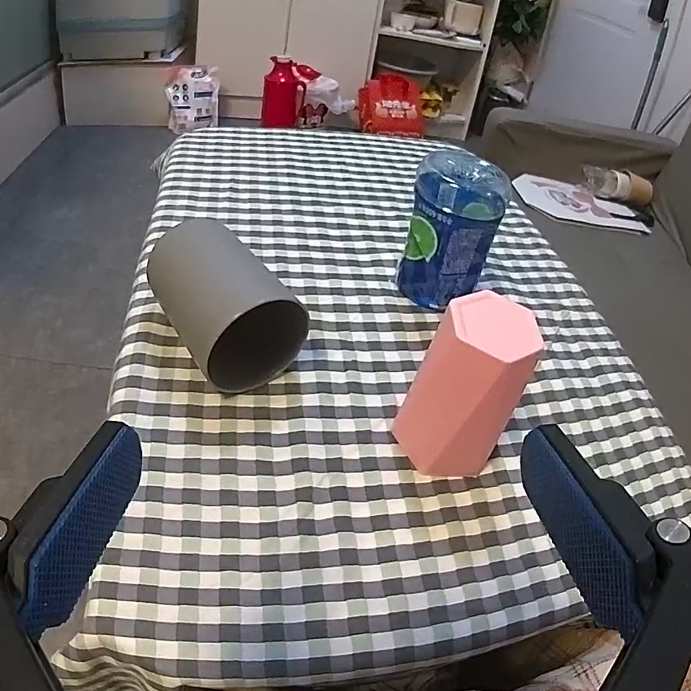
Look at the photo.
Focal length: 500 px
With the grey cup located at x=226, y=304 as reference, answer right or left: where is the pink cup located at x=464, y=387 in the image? right
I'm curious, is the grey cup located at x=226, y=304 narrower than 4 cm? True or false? false
